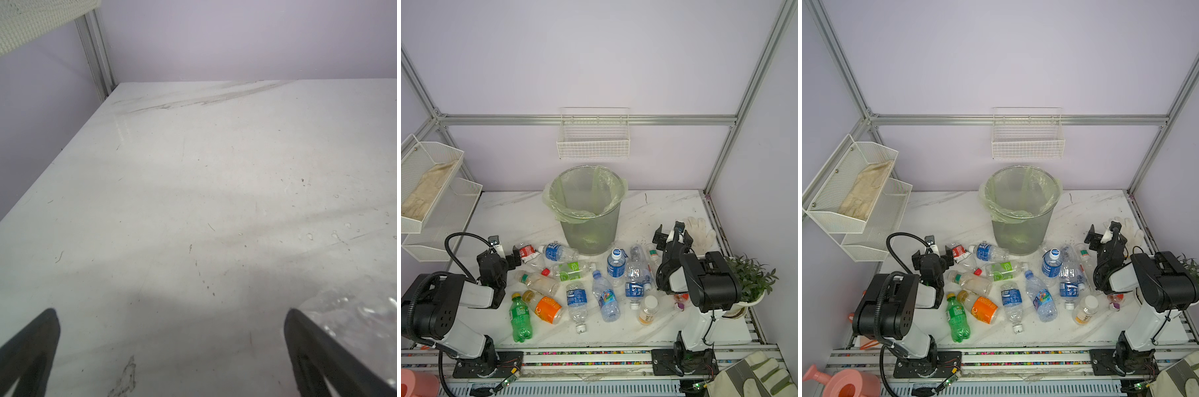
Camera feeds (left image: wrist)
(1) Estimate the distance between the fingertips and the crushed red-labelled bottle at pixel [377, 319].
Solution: About 5.3in from the crushed red-labelled bottle at pixel [377, 319].
